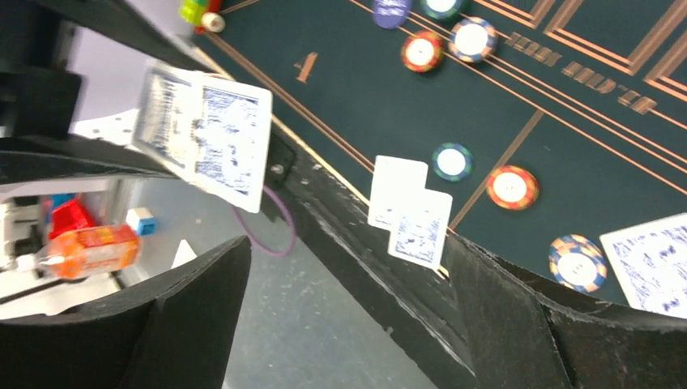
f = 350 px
What depth does the camera see point x=637, y=151 at? No need to be exact.
291 millimetres
Which one is farther, camera-wise: point x=651, y=36 or point x=110, y=24?
point x=651, y=36
Who is nearer to the camera, point x=201, y=261 or point x=347, y=171?
point x=201, y=261
Which one is closer to the lens, point x=414, y=325 or point x=590, y=248, in this image?
point x=590, y=248
